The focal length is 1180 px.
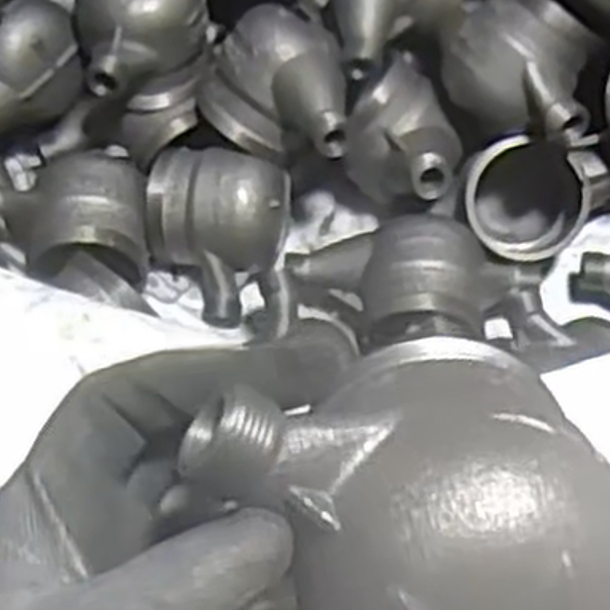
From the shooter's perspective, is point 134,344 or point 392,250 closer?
point 134,344

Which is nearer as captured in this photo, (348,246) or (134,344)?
(134,344)

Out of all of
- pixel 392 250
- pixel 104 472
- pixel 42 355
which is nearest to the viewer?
pixel 104 472

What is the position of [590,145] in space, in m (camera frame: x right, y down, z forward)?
(0.184, -0.103, 0.764)

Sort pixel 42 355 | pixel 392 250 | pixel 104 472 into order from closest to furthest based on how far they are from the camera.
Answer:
pixel 104 472
pixel 42 355
pixel 392 250

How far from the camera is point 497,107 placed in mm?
715

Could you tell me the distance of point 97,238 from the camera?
72.9 centimetres

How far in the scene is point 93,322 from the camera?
0.513 m

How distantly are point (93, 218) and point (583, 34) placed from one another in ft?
1.046

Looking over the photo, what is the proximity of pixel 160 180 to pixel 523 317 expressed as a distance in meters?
0.244

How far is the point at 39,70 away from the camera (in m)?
0.754

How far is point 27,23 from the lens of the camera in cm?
74.9

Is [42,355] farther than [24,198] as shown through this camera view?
No

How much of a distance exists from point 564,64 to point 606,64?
1.92 inches

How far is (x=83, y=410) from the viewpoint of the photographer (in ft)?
0.933

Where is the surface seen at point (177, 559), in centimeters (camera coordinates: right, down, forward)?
(-2.8, 5.6, 25.7)

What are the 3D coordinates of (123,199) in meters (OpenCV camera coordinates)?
(-0.114, -0.066, 0.744)

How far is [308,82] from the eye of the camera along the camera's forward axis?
0.715 m

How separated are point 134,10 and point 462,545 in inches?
21.17

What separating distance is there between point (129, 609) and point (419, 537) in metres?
0.064

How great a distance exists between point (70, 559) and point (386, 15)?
535 millimetres

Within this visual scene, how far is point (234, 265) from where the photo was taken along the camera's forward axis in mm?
761

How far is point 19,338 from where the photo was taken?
0.496 m
